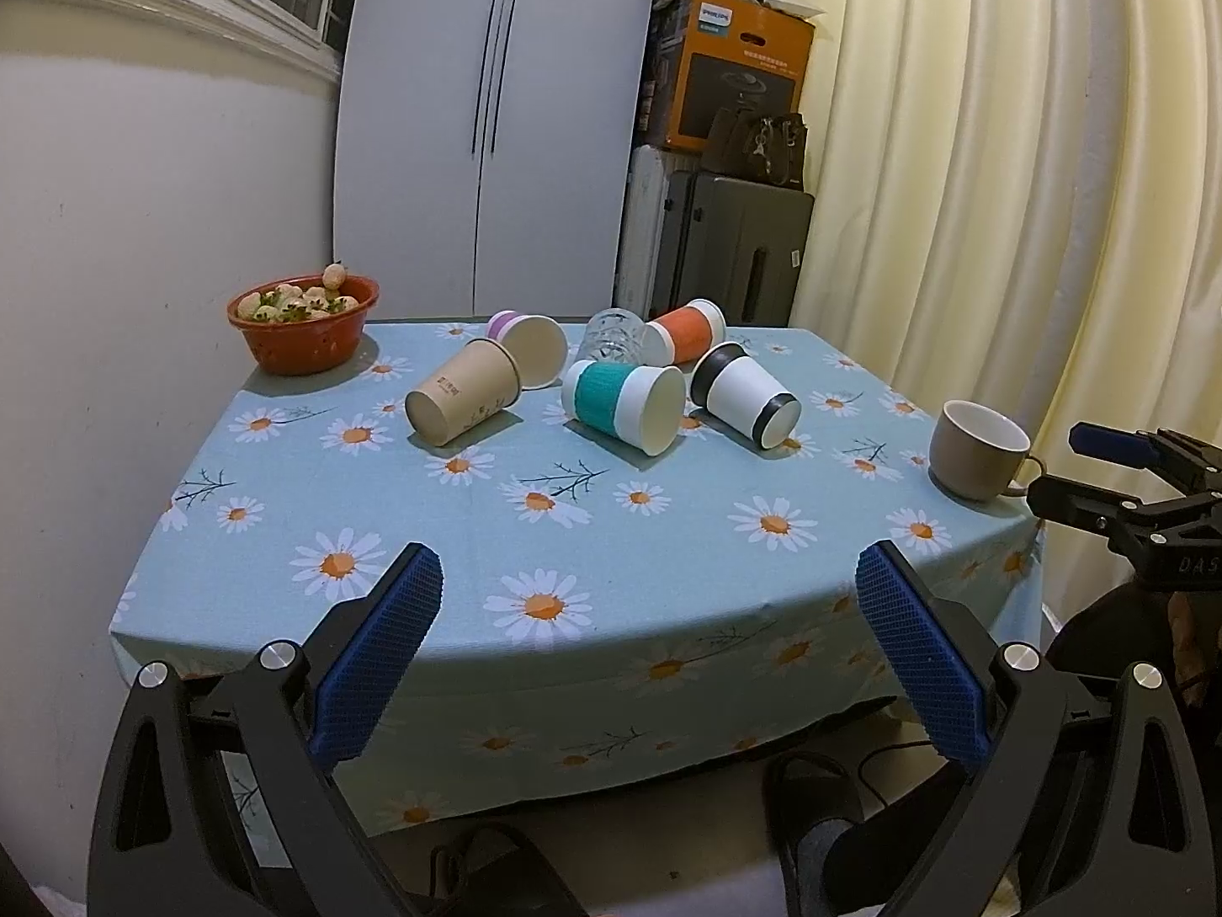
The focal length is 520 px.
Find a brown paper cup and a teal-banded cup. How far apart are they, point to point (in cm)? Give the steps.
Brown paper cup: pixel (474, 385), depth ≈ 40.6 cm
Teal-banded cup: pixel (633, 404), depth ≈ 40.7 cm
Gap in the image plane ≈ 13.1 cm
Depth gap = 40.7 - 40.6 = 0.1 cm
Straight-line distance = √(gap in the image plane² + depth gap²) = √(13.1² + 0.1²) = 13.1 cm
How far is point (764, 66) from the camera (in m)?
1.345
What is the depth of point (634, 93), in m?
1.547
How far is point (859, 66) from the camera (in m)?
1.148
